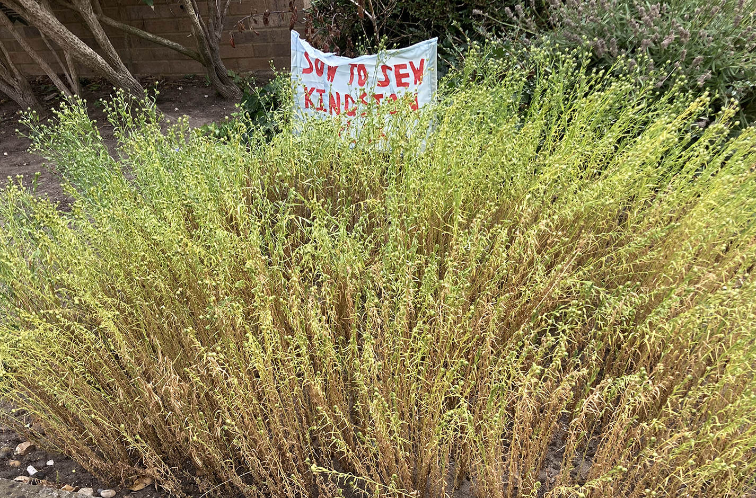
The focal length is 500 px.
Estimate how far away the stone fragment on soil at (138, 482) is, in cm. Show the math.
Opposite edges: (130, 489), (152, 477)
Real span ≈ 10.2 cm
Span in the image = √((152 - 130)² + (489 - 477)²) = 25 px
Depth = focal length · real span / span in the image = 500 · 10.2 / 25 = 204.0 cm
